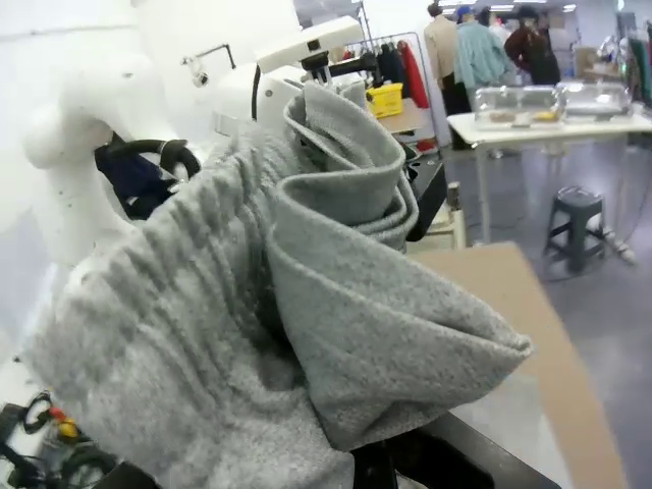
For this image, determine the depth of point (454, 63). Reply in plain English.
Its depth is about 3.4 m.

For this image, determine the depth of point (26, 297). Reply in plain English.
Its depth is about 0.8 m.

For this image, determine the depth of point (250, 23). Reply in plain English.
Its depth is about 3.4 m.

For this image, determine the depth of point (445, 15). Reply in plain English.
Its depth is about 3.4 m.

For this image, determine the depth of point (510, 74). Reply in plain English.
Its depth is about 3.2 m.

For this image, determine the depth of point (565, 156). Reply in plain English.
Its depth is about 3.2 m.

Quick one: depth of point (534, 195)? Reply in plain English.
I'd estimate 2.7 m.

